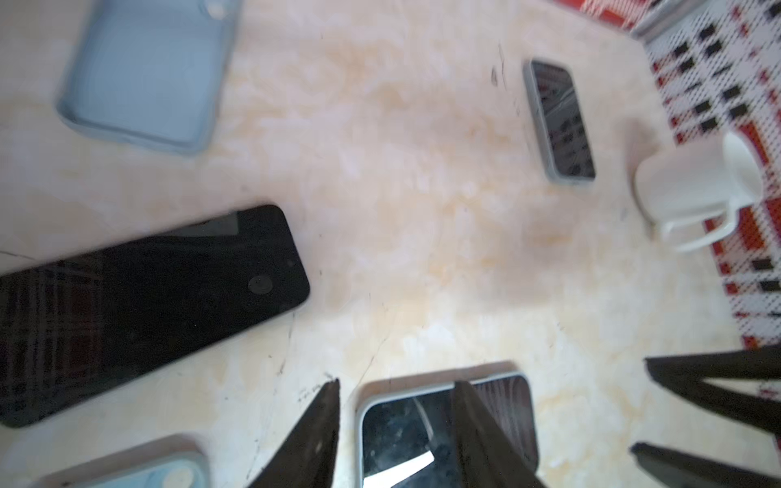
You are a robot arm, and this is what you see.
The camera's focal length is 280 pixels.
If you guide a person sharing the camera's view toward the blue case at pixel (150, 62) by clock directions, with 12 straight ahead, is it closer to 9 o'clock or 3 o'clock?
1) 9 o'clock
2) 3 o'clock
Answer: 1
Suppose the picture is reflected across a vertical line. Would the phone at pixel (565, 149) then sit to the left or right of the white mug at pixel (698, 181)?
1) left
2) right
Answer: 2
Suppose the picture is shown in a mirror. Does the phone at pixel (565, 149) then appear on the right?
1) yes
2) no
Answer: 2
